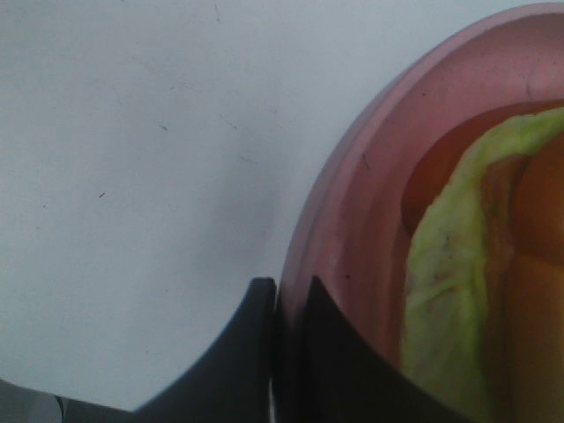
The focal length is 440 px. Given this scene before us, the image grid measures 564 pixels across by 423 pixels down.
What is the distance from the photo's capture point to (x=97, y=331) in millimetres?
259

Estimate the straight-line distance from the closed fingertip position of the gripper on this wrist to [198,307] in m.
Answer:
0.17

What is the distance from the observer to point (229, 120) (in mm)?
291

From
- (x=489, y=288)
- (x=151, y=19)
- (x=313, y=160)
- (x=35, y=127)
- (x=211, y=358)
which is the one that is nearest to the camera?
(x=211, y=358)

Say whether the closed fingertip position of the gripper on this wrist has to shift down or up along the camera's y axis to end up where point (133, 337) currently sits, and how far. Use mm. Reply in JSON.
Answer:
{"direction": "down", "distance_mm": 54}

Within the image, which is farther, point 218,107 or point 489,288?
point 218,107

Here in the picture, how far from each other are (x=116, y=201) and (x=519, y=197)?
0.22m

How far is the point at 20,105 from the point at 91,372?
0.519ft

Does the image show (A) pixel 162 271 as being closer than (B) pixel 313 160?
Yes

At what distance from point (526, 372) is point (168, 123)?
0.747ft

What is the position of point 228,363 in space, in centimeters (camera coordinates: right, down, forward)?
(-0.9, 2.9, 7.6)

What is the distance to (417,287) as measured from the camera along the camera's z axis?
14.1 centimetres

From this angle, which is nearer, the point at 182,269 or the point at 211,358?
the point at 211,358

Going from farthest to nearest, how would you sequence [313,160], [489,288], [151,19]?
[313,160]
[151,19]
[489,288]

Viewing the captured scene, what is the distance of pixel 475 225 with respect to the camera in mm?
141

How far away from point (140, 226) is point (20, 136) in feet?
0.27

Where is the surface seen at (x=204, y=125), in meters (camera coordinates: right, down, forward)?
(-0.050, -0.045, 0.286)

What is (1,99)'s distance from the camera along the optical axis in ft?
0.82

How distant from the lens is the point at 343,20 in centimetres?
32.3

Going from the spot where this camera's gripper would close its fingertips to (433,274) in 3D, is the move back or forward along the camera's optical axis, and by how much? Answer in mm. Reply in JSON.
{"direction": "forward", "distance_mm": 20}

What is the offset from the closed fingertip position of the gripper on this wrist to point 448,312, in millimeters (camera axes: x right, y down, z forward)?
(52, 5, 18)

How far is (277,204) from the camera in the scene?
11.75 inches

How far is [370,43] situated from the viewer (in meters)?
0.33

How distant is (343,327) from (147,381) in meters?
0.22

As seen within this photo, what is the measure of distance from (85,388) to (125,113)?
0.533 feet

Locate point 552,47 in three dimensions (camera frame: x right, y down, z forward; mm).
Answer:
(92, -50, 150)

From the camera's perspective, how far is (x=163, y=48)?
0.919 feet
